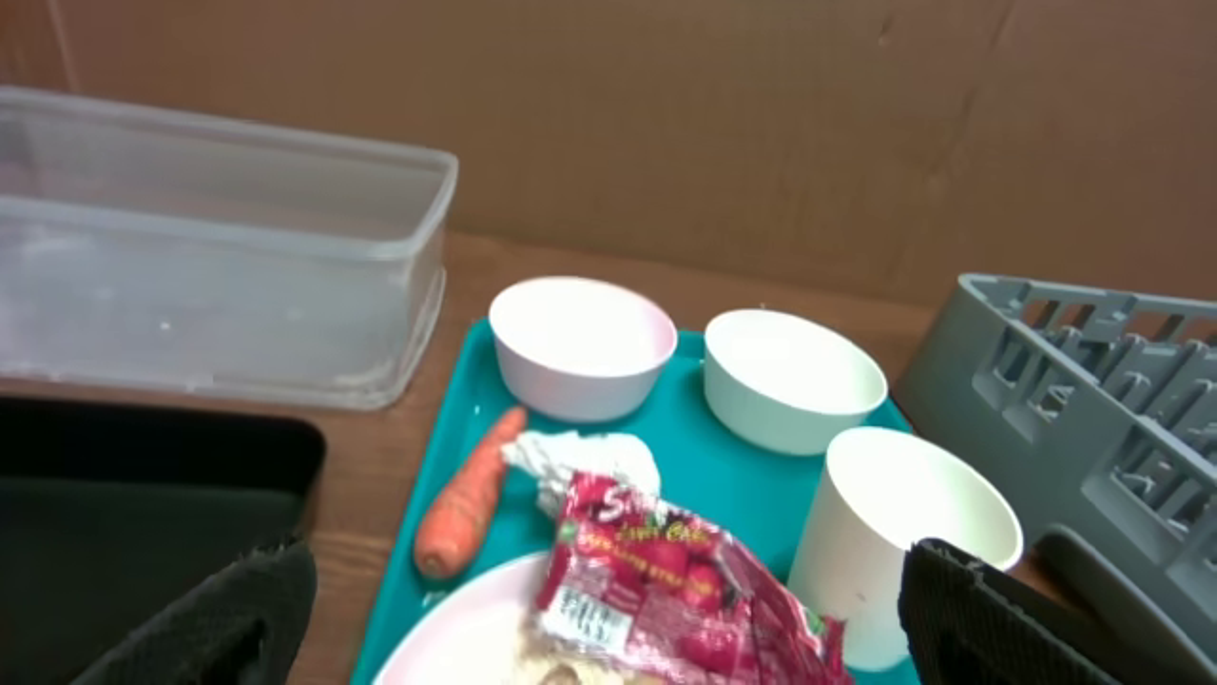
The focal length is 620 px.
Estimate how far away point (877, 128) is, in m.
0.556
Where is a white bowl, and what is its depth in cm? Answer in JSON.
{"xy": [584, 335], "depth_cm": 43.3}
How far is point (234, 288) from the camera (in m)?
0.314
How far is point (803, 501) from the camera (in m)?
0.356
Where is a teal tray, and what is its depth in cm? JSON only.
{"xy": [712, 465], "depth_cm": 37.0}
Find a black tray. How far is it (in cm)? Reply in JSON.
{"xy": [145, 491], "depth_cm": 28.2}
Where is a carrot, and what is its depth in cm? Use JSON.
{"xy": [449, 539], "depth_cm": 25.7}
